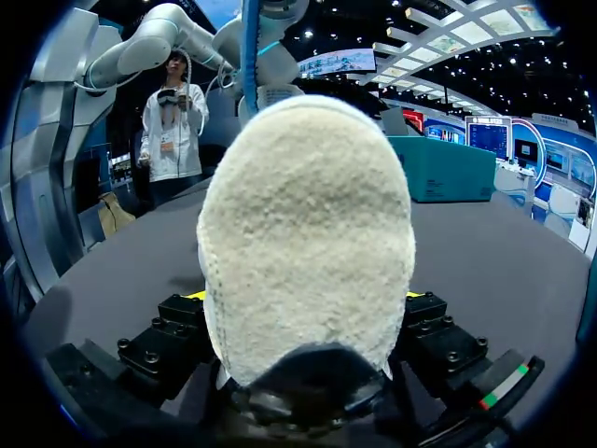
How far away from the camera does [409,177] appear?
40.4 centimetres

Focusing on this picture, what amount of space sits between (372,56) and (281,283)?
278.82 inches

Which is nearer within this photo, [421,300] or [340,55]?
[421,300]

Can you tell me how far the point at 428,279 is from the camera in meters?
0.152

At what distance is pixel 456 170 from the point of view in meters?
0.342

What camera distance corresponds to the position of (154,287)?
0.145m

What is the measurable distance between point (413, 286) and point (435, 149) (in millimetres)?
318

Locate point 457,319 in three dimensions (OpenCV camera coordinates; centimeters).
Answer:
(11.8, 8.0, 10.0)

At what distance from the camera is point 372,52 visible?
4436mm

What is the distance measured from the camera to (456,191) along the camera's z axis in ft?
1.184

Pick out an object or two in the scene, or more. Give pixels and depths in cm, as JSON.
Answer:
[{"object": "insole", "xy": [308, 224], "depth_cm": 5.0}]

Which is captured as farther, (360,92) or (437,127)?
(437,127)

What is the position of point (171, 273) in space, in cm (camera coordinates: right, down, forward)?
(-14.0, 6.2, 17.0)

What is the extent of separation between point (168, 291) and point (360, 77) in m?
6.934

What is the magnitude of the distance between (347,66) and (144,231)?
6.576 m

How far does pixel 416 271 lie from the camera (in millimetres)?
167

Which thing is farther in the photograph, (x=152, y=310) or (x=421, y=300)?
(x=152, y=310)

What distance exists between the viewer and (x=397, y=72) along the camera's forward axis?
4.865m
